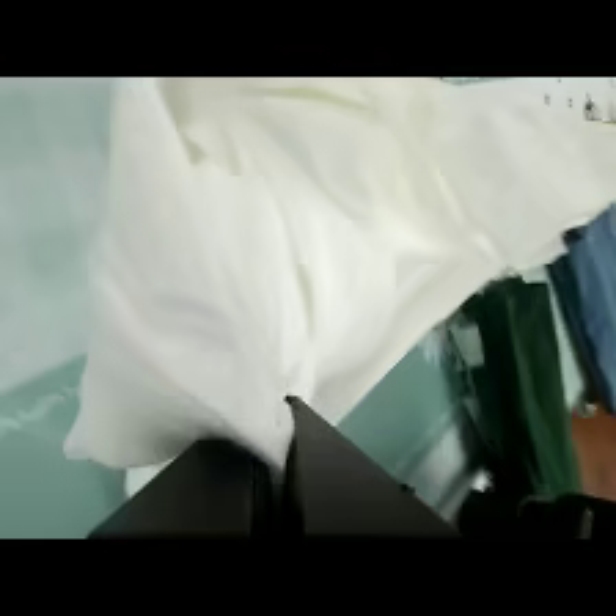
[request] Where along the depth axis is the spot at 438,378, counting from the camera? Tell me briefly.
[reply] About 77.5 centimeters from the camera.
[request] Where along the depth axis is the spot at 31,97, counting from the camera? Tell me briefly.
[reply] About 41.4 centimeters from the camera.
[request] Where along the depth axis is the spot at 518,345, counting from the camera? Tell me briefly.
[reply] About 84.2 centimeters from the camera.
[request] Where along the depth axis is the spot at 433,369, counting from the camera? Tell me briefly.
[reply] About 76.8 centimeters from the camera.
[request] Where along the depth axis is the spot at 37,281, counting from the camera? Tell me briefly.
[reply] About 41.7 centimeters from the camera.
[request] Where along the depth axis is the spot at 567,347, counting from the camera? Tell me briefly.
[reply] About 115.4 centimeters from the camera.
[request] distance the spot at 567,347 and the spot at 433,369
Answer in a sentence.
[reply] I'd say 50.3 centimeters.
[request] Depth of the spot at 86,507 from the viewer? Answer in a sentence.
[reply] That's 43.5 centimeters.
